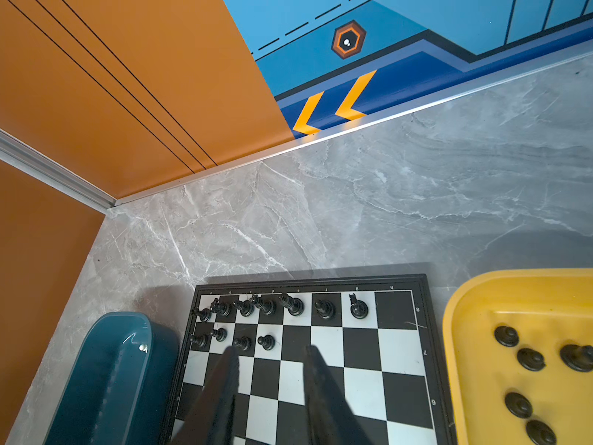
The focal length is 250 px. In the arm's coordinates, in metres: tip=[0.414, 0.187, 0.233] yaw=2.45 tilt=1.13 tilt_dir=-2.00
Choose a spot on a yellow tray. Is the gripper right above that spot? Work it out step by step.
Yellow tray: at (563, 306)
Where the gripper would land: (366, 379)
Error right in the image ≈ 0.163 m
Error up in the image ≈ 0.043 m
Image right, in the arm's axes = (cos(yaw), sin(yaw)) = (cos(2.45), sin(2.45)) = (-0.770, 0.638)
Image up, in the arm's axes = (-sin(yaw), cos(yaw)) = (-0.638, -0.770)
Move = error right · image right + error up · image up = 0.163 · (-0.770, 0.638) + 0.043 · (-0.638, -0.770) = (-0.153, 0.071) m
Goal = tip + move = (0.414, 0.187) + (-0.153, 0.071) = (0.261, 0.258) m
Length of the move = √((-0.153)² + 0.071²) = 0.169 m
Lined up (within 0.02 m)? 0.169 ≥ 0.02, so no
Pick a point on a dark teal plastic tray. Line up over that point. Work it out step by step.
Dark teal plastic tray: at (113, 401)
Where the gripper would land: (366, 379)
Error right in the image ≈ -0.395 m
Error up in the image ≈ -0.017 m
Image right, in the arm's axes = (cos(yaw), sin(yaw)) = (cos(2.45), sin(2.45)) = (-0.770, 0.638)
Image up, in the arm's axes = (-sin(yaw), cos(yaw)) = (-0.638, -0.770)
Move = error right · image right + error up · image up = -0.395 · (-0.770, 0.638) + (-0.017) · (-0.638, -0.770) = (0.315, -0.239) m
Goal = tip + move = (0.414, 0.187) + (0.315, -0.239) = (0.729, -0.052) m
Length of the move = √(0.315² + (-0.239)²) = 0.395 m
Lined up already (within 0.02 m)? 0.395 ≥ 0.02, so no
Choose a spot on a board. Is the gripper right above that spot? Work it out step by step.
Board: at (380, 351)
Where the gripper would land: (366, 379)
Error right in the image ≈ 0.018 m
Error up in the image ≈ 0.021 m
Image right, in the arm's axes = (cos(yaw), sin(yaw)) = (cos(2.45), sin(2.45)) = (-0.770, 0.638)
Image up, in the arm's axes = (-sin(yaw), cos(yaw)) = (-0.638, -0.770)
Move = error right · image right + error up · image up = 0.018 · (-0.770, 0.638) + 0.021 · (-0.638, -0.770) = (-0.027, -0.005) m
Goal = tip + move = (0.414, 0.187) + (-0.027, -0.005) = (0.387, 0.182) m
Length of the move = √((-0.027)² + (-0.005)²) = 0.027 m
Lined up (within 0.02 m)? 0.027 ≥ 0.02, so no
